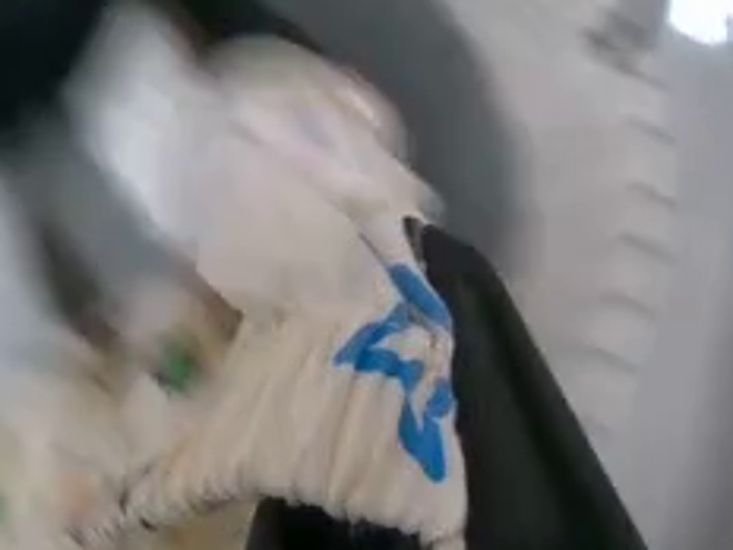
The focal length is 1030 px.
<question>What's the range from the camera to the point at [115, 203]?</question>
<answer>69.5 centimetres</answer>
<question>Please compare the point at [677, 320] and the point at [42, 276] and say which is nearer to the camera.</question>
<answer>The point at [42, 276]</answer>
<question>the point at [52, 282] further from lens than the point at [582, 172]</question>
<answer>Yes</answer>
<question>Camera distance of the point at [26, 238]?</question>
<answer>91.1 centimetres</answer>
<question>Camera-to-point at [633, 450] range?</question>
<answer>125.8 centimetres</answer>
